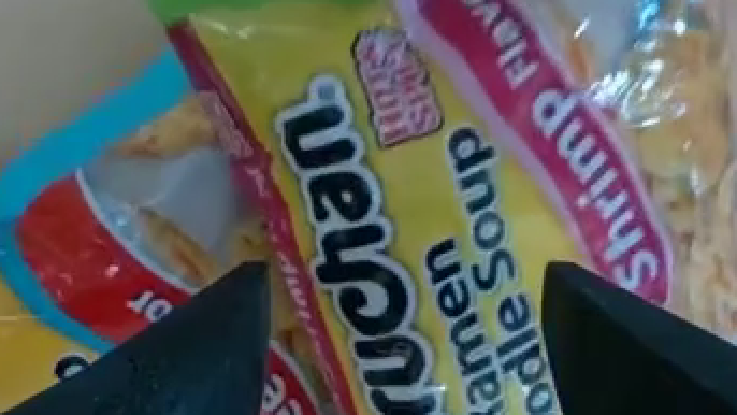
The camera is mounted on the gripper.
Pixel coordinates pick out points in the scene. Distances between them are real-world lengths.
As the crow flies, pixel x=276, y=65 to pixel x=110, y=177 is 4.1 centimetres.
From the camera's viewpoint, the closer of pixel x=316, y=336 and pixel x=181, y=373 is pixel x=181, y=373.
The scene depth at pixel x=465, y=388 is 11.9 centimetres.
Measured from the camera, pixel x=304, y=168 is 10.8 centimetres away.
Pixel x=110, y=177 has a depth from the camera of 12.3 centimetres.
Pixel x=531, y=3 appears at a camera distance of 11.8 centimetres.
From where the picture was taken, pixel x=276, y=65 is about 10.5 centimetres away.
